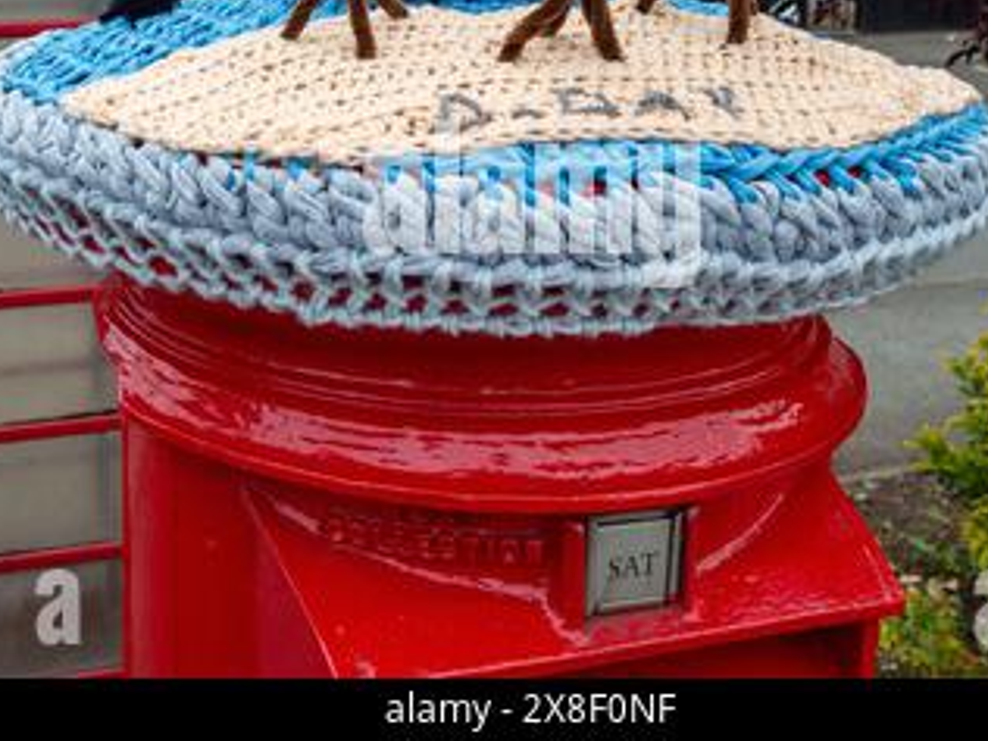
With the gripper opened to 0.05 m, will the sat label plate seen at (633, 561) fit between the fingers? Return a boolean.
False
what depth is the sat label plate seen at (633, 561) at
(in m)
1.30 m.
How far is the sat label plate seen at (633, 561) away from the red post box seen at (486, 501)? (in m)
Close to 0.10 m.
